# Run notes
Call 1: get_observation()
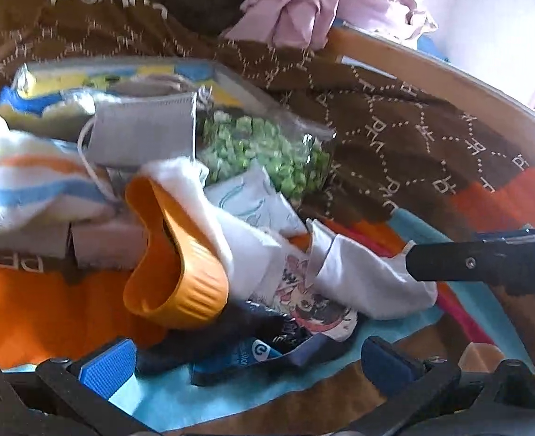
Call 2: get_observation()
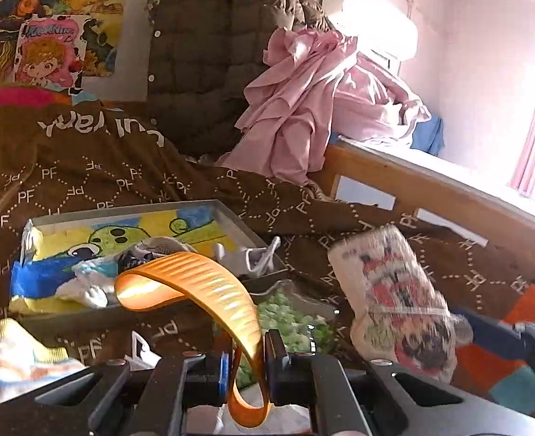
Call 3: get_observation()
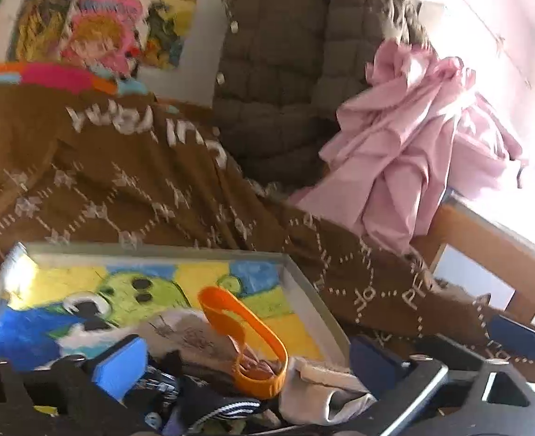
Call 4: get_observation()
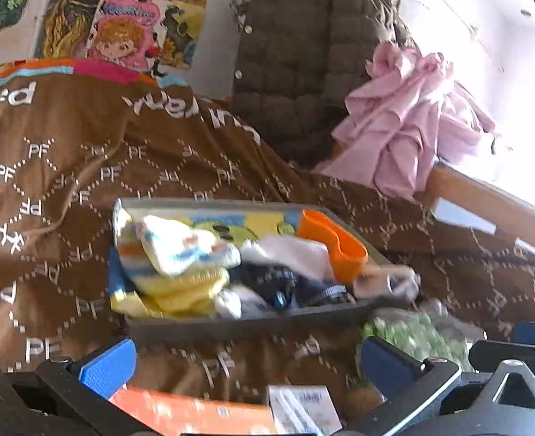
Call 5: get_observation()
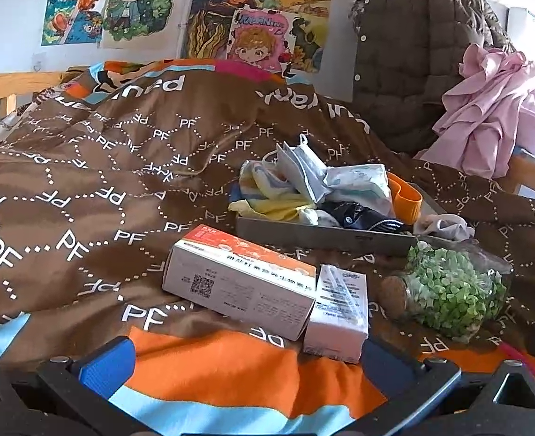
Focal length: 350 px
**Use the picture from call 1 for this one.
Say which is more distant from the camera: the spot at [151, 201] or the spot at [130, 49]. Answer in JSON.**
{"answer": "spot at [130, 49]"}

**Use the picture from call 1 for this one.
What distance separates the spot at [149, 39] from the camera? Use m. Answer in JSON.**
{"answer_m": 0.623}

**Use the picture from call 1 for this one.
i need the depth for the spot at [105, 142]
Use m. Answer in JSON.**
{"answer_m": 0.220}

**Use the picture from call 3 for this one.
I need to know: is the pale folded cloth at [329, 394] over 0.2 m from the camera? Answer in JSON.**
{"answer": true}

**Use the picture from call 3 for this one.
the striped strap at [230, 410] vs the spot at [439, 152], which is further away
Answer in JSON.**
{"answer": "spot at [439, 152]"}

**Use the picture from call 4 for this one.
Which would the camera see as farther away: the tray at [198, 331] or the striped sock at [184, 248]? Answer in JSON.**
{"answer": "striped sock"}

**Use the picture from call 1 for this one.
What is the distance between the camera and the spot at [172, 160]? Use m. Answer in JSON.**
{"answer_m": 0.201}

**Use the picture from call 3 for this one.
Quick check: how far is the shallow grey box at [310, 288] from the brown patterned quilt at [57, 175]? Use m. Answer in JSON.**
{"answer_m": 0.393}

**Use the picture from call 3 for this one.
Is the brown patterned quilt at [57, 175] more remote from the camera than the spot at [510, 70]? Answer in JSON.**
{"answer": false}

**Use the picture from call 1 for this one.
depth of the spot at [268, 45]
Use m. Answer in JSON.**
{"answer_m": 0.610}

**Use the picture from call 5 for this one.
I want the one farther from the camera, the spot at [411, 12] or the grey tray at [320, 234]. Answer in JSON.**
{"answer": "spot at [411, 12]"}

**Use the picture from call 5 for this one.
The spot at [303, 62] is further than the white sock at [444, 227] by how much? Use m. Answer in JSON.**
{"answer_m": 0.829}

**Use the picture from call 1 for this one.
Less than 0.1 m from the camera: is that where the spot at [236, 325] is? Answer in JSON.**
{"answer": false}

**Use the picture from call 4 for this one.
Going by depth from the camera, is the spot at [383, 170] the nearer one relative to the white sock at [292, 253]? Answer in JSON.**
{"answer": false}

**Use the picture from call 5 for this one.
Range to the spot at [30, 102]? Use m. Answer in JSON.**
{"answer_m": 0.763}

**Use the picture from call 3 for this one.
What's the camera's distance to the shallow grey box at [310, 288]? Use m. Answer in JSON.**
{"answer_m": 0.428}

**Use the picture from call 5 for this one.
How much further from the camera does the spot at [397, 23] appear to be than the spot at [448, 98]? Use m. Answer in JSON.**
{"answer_m": 0.137}

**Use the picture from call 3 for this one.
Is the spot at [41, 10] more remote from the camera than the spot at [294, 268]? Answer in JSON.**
{"answer": true}

